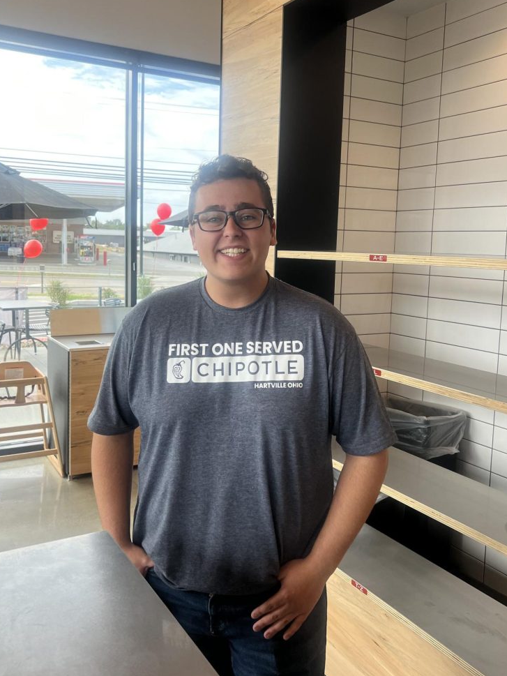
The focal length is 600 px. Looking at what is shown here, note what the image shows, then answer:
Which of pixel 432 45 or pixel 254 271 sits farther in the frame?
pixel 432 45

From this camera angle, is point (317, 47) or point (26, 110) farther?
point (26, 110)

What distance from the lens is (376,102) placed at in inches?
107

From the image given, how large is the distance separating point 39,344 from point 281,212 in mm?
3060

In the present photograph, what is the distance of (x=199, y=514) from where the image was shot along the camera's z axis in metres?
1.29

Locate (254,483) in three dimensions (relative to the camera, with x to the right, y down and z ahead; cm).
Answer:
(0, 30, 126)

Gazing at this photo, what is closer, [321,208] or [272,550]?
[272,550]

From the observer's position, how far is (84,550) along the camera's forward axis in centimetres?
89

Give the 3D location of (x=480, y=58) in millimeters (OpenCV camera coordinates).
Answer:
(959, -1184, 2508)

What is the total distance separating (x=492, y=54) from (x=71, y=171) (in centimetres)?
308

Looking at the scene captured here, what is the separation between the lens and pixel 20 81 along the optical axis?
4107 mm

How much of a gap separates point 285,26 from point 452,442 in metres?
1.83

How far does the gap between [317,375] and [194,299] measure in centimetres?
33

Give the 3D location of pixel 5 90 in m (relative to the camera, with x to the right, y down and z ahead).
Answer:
(-1.74, -1.74, 4.08)

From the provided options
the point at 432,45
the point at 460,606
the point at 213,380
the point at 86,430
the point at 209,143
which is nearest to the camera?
the point at 213,380

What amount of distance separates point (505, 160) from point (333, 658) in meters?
2.05

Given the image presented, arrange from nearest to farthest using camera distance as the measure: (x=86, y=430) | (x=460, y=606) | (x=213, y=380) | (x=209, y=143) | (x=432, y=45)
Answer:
1. (x=213, y=380)
2. (x=460, y=606)
3. (x=432, y=45)
4. (x=86, y=430)
5. (x=209, y=143)

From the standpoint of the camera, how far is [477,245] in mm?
2585

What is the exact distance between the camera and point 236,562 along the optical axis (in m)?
1.29

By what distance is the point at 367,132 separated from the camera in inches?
106

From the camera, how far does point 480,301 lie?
102 inches

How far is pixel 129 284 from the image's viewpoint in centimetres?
477

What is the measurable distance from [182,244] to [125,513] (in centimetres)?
373
